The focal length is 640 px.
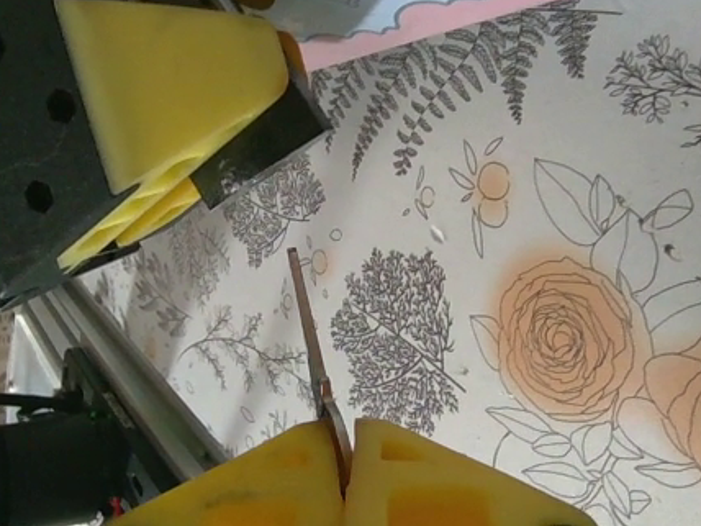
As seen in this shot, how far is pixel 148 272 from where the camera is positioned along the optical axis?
0.359 m

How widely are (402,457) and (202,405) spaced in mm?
242

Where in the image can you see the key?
(315,338)

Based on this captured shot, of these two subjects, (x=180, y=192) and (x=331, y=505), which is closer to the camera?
(x=331, y=505)

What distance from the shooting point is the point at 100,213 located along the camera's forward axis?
0.373ft

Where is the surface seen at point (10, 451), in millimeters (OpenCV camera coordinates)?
(-179, 99, 338)

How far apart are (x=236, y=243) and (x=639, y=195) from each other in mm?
179

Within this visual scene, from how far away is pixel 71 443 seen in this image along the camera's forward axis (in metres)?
0.357

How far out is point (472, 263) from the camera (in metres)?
0.177

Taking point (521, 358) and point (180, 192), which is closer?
point (180, 192)

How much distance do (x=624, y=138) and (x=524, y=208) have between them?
0.031 m

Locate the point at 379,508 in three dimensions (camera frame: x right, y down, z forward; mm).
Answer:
(3, 26, 70)

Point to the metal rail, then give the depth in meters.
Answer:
[117, 387], 0.401 meters

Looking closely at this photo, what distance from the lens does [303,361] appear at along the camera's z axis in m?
0.241

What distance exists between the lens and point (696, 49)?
129 mm

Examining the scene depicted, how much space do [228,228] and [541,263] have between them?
162mm

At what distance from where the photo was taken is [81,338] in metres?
0.460

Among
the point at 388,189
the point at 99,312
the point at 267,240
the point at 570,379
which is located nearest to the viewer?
the point at 570,379

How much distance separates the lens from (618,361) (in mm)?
145
